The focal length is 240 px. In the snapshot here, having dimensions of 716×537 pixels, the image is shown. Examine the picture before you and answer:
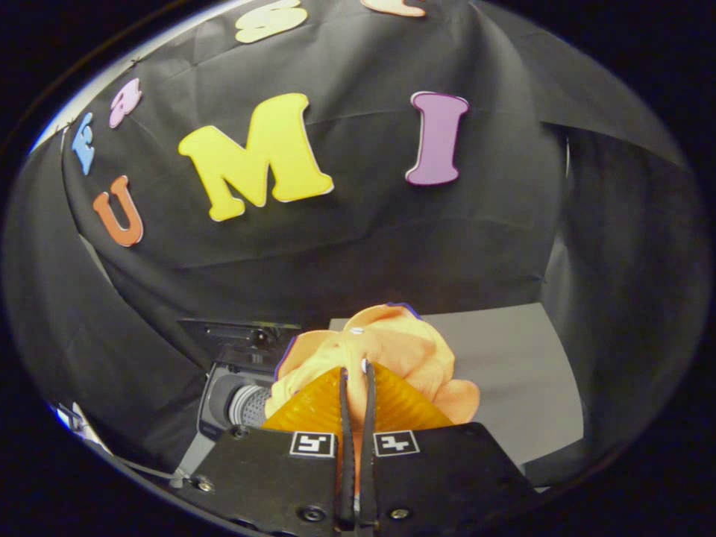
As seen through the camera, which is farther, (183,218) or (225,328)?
(183,218)

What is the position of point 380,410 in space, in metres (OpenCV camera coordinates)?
(0.010, 0.074, 0.091)

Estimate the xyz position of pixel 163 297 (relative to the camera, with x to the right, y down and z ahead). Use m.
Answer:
(-0.896, 0.152, 0.823)

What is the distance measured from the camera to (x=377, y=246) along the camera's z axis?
65.6 centimetres

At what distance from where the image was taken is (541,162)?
1.385 ft

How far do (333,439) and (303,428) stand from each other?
0.019 metres

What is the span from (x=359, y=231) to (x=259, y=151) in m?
0.347

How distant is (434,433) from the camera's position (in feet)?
0.209

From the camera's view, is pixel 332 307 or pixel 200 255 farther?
pixel 332 307

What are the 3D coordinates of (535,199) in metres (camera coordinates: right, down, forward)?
(0.492, -0.222, 0.501)

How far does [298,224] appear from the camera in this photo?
0.611m

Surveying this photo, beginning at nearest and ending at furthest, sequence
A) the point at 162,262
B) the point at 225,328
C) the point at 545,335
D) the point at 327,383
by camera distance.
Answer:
the point at 327,383, the point at 545,335, the point at 225,328, the point at 162,262

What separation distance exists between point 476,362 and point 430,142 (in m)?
0.502

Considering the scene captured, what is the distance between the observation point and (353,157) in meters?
0.480

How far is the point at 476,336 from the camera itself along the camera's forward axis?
34.9 centimetres

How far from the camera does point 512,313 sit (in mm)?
360

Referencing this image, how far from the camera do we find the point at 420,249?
654 millimetres

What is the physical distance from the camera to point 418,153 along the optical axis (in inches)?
18.32

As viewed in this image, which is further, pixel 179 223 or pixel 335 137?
pixel 179 223

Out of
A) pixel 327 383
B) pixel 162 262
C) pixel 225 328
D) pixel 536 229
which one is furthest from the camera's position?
pixel 162 262

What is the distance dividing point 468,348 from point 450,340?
35mm

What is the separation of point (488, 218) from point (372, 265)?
1.204ft

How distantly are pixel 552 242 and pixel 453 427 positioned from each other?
2.686 ft
